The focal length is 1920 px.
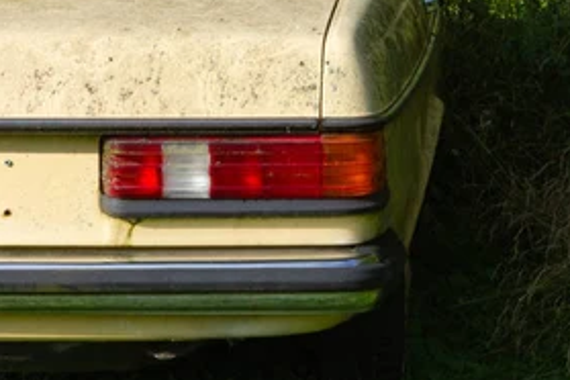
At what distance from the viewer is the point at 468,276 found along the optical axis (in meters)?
5.71

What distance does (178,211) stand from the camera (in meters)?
3.80

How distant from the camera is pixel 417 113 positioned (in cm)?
439

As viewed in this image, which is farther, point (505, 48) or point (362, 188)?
point (505, 48)

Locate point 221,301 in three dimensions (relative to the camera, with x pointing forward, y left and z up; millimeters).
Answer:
(3846, 127, -223)

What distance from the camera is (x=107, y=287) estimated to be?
3.83 metres

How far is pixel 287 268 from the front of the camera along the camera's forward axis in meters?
3.84

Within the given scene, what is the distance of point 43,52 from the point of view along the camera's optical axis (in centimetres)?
377

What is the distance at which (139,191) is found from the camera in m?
3.79

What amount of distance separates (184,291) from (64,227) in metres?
0.27

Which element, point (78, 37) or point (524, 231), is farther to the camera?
point (524, 231)

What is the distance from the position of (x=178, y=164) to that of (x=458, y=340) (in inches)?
67.2

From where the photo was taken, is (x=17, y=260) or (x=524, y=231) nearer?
(x=17, y=260)

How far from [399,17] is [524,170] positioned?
6.20ft

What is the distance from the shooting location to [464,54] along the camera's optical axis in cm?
656

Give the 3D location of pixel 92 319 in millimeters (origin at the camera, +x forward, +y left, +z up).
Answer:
(3947, 395, -267)

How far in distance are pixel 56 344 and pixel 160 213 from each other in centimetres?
52

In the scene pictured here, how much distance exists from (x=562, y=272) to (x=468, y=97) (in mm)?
1144

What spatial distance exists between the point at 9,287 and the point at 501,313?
6.19 feet

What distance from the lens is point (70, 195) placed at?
382 cm

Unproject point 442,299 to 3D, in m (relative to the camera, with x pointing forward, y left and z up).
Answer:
(5.56, -0.45, -0.32)
